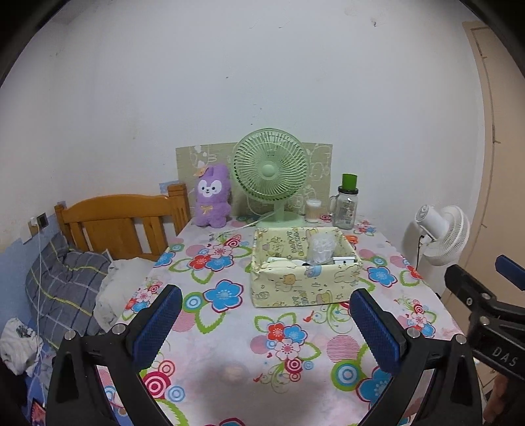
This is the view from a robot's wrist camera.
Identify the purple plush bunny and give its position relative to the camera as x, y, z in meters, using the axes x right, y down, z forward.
(-0.174, -0.151, 0.672)
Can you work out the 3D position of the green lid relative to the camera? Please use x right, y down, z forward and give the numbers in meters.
(0.273, -0.161, 0.602)
